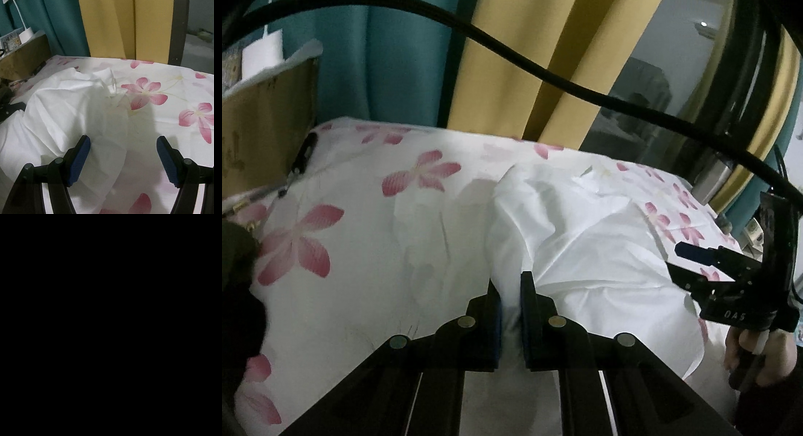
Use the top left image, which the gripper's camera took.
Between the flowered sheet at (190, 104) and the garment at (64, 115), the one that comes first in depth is the garment.
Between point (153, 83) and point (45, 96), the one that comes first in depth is point (45, 96).
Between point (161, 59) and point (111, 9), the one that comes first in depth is point (111, 9).
